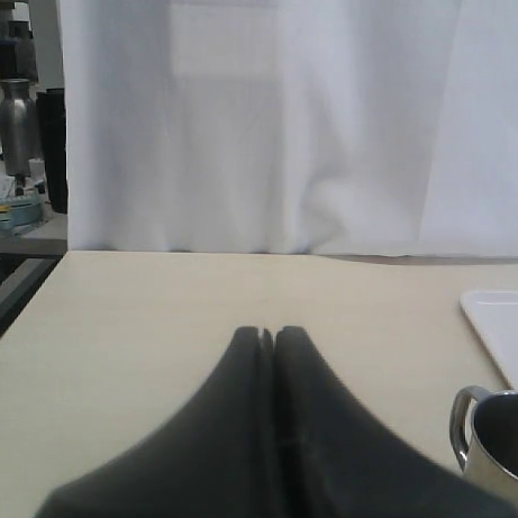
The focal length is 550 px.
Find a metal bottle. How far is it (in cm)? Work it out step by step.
Pixel: (16, 112)
Edges: (11, 78), (25, 174)
Size in the image = sqrt((25 - 11)^2 + (174 - 78)^2) = 97 px
True size: about 18.0 cm
Distance = focal length * true size / size in the image = 550 * 18.0 / 97 = 102.1 cm
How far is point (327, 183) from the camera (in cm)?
68.1
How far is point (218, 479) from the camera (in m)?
0.06
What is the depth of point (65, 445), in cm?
41.7
